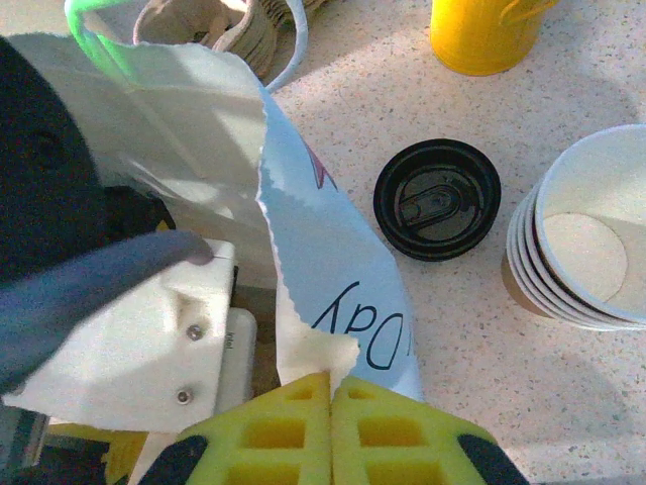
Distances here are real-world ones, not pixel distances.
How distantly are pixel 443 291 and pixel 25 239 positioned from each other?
11.35 inches

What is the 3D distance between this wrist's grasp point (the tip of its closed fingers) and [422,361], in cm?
22.9

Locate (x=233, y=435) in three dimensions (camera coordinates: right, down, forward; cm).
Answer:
(-1.5, 3.1, 6.4)

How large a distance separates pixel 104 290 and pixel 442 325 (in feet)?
0.938

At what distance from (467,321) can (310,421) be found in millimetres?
262

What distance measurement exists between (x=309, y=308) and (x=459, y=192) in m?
0.239

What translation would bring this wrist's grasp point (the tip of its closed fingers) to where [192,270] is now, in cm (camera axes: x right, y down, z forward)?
(-4.4, -2.7, 3.4)

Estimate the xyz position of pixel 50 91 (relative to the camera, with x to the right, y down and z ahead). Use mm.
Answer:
(-50, -29, 72)

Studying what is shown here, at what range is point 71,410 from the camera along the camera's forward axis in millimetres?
125

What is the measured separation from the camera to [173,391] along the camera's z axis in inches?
5.00

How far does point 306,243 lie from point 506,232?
265mm

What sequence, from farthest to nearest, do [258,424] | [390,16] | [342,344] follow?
[390,16] > [342,344] > [258,424]

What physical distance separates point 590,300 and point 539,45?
0.914ft

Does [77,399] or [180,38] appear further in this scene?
[180,38]

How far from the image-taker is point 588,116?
12.53 inches

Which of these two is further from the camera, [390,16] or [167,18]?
[390,16]

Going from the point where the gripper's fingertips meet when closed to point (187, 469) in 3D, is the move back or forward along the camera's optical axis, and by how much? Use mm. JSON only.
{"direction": "back", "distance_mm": 38}

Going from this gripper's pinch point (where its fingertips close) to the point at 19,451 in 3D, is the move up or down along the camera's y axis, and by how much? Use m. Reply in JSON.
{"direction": "down", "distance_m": 0.035}

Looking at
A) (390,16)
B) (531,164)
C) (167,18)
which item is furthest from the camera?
(390,16)

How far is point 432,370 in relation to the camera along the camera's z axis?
30.0 centimetres

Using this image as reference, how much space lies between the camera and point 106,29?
0.420 meters

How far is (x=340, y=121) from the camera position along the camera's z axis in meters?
0.368

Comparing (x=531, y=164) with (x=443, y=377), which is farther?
(x=531, y=164)

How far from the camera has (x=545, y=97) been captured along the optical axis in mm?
330

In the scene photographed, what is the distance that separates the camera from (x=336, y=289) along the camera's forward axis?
0.098m

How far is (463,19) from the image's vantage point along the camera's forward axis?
0.971ft

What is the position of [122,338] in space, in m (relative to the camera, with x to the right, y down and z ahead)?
(-0.066, 0.030, 0.128)
